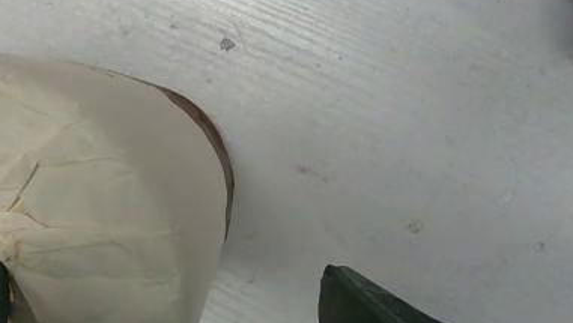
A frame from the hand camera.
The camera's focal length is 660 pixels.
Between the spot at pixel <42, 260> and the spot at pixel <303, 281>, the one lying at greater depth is the spot at pixel <303, 281>.
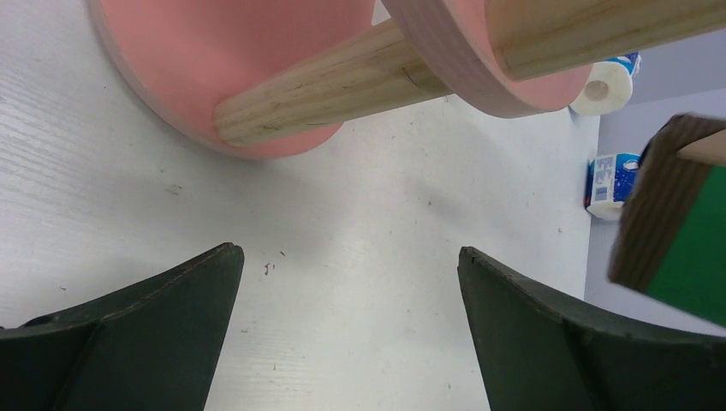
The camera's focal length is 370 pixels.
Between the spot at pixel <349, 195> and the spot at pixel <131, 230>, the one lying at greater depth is the spot at pixel <349, 195>.
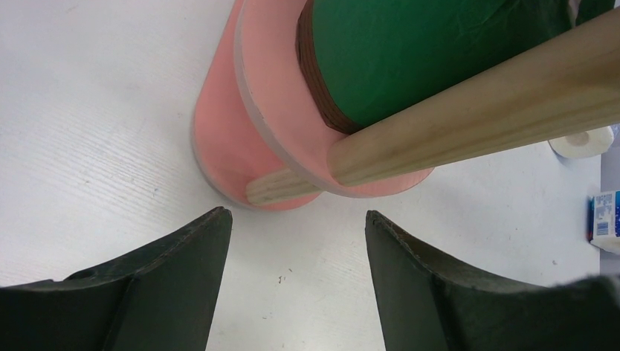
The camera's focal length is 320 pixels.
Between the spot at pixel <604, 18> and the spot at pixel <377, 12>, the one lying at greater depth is the spot at pixel <377, 12>.
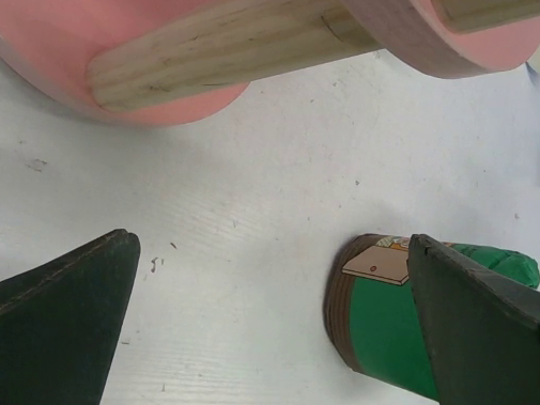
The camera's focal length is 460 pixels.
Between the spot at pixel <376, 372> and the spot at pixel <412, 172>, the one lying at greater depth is the spot at pixel <412, 172>.
